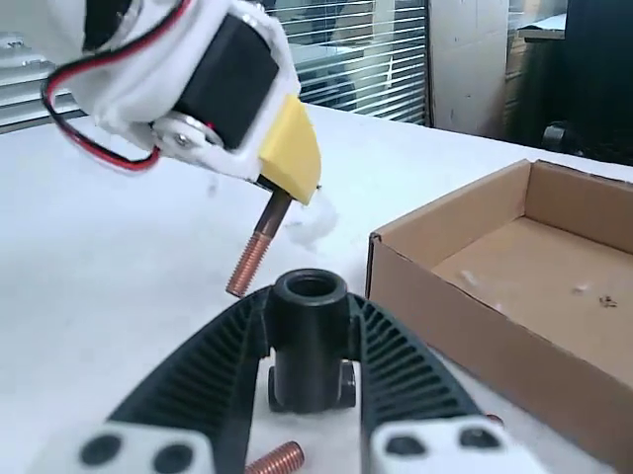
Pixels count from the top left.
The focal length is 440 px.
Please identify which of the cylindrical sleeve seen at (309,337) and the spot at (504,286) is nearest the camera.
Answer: the cylindrical sleeve seen at (309,337)
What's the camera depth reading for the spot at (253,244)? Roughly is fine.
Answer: 195mm
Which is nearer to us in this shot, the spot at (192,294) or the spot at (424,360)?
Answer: the spot at (424,360)
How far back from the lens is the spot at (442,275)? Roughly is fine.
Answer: 245mm
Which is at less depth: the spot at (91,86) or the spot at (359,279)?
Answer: the spot at (91,86)
